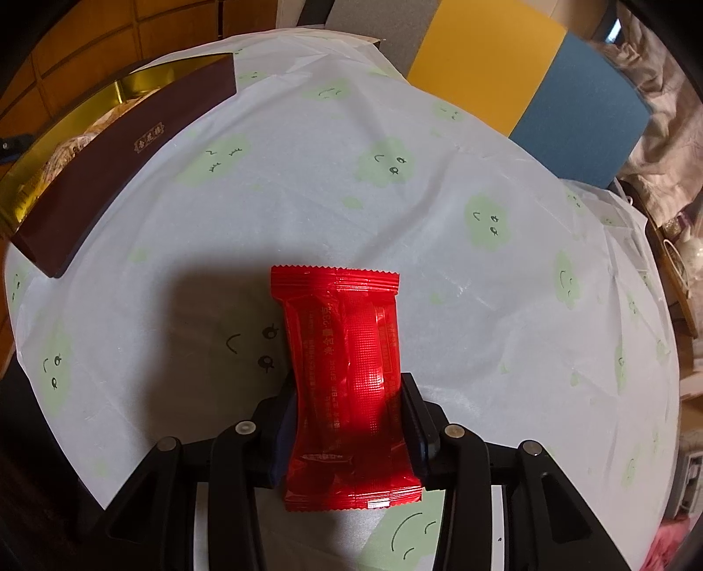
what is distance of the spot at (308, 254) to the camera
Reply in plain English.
I'd estimate 0.147 metres.
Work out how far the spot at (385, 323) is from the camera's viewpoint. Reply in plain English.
Close to 0.116 metres.
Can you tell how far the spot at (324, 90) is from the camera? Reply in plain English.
Roughly 0.232 metres.
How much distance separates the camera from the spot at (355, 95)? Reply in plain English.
The spot at (355, 95) sits about 0.236 metres away.
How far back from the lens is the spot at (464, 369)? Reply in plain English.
The camera is 0.137 metres from the spot at (464, 369).
